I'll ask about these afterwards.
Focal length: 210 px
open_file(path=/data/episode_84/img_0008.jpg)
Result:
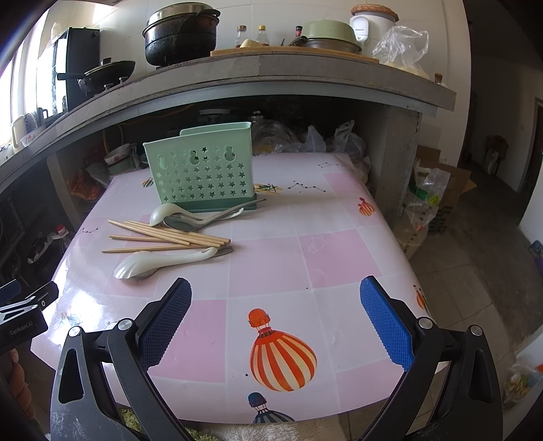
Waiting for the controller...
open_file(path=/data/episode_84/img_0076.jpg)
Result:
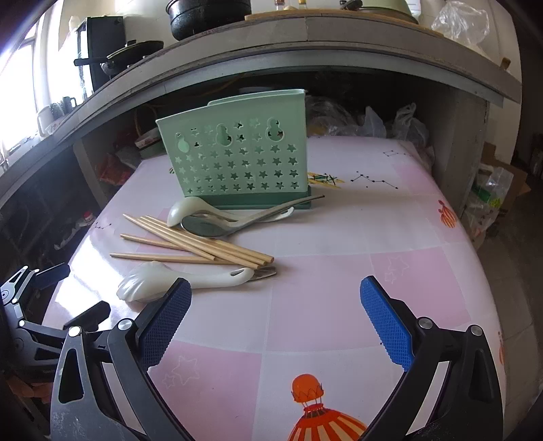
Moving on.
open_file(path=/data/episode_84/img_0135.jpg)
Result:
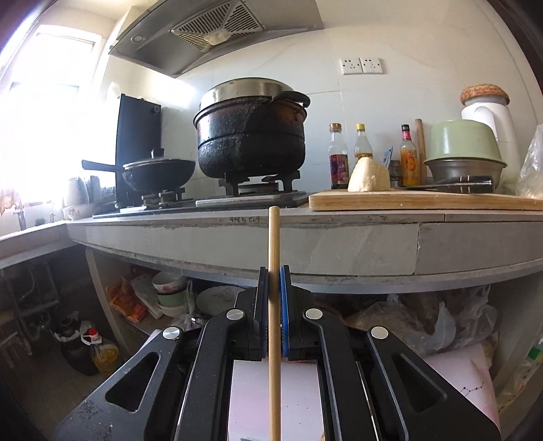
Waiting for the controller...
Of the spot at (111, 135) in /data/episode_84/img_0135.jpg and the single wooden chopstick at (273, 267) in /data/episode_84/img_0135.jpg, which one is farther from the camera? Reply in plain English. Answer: The more distant is the spot at (111, 135) in /data/episode_84/img_0135.jpg.
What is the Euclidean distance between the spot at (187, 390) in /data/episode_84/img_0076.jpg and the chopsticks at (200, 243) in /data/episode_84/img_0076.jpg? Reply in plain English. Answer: Straight line: 6.1 inches.
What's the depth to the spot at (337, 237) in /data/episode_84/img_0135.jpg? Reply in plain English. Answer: It's 8.2 inches away.
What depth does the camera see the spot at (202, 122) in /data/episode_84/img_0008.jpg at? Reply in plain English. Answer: Approximately 31.7 inches.
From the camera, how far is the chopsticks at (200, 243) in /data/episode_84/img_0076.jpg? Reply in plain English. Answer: Somewhere near 8.7 inches.
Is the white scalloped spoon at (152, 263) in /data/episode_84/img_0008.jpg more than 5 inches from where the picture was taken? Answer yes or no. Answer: yes
